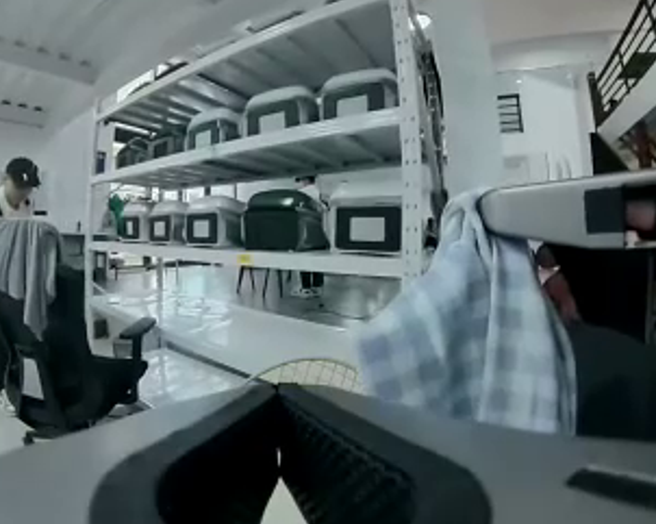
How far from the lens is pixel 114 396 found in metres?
1.046

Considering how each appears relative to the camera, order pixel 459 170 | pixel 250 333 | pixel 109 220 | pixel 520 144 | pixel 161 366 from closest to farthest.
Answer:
1. pixel 459 170
2. pixel 250 333
3. pixel 161 366
4. pixel 109 220
5. pixel 520 144

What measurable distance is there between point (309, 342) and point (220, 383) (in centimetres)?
79.4

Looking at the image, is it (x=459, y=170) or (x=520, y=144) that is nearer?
(x=459, y=170)

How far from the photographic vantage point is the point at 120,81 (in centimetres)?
238.9

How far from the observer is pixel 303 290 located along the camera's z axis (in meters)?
4.280

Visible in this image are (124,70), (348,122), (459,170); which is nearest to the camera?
(348,122)

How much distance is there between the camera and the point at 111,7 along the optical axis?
1.717m

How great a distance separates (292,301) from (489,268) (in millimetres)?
3778

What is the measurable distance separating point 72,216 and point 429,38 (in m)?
4.732

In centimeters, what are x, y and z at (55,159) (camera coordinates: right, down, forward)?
(-374.0, -134.9, 344.0)

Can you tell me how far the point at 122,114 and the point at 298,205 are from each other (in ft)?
4.470

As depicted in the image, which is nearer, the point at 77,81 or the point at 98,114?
the point at 98,114

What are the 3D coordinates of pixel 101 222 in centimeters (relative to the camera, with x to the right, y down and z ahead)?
(-346.8, -53.6, 428.2)

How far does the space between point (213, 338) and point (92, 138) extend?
5.013 feet

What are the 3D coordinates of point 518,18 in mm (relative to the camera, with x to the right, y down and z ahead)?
(3643, -4205, 4751)

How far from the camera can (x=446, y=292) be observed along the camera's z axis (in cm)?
18.3

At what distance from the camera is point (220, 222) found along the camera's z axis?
132.9 centimetres

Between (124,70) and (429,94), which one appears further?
(124,70)

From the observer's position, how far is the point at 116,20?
1.883 m

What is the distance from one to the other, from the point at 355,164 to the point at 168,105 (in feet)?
3.615

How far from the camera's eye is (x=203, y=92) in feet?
4.768

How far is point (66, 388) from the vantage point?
3.087 feet
